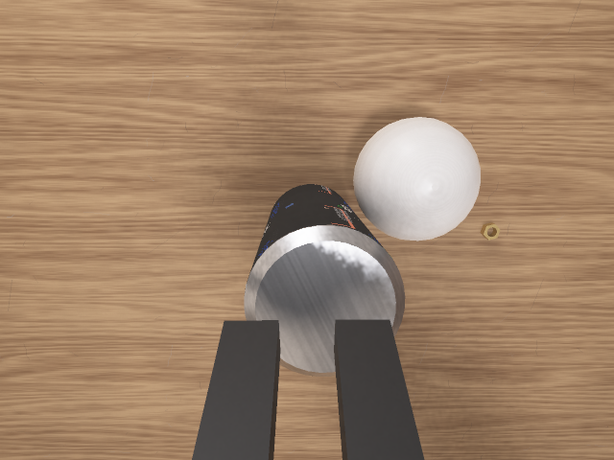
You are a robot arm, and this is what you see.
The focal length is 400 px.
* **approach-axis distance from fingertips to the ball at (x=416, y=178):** 10.0 cm
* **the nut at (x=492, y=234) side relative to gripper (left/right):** right
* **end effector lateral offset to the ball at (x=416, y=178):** 5.2 cm to the right
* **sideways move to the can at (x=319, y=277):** 0.4 cm to the right
